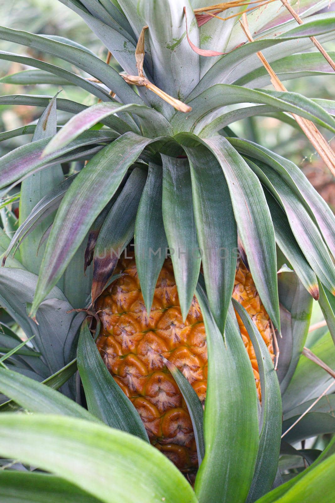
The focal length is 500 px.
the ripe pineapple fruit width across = 0.12 meters
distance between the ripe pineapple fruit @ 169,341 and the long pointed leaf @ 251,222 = 0.11 meters
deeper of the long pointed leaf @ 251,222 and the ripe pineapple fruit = The ripe pineapple fruit
